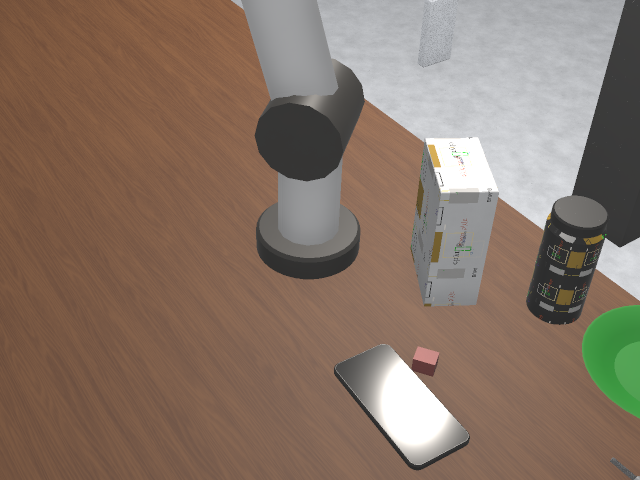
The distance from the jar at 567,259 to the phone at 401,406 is 24.2 cm.
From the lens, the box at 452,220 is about 93.3 cm away.
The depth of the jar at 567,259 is 93.0 cm.
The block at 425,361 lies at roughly 92.5 cm from the camera.
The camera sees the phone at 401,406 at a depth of 89.0 cm.
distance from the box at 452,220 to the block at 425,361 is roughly 15.6 cm
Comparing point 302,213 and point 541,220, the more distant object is point 541,220.
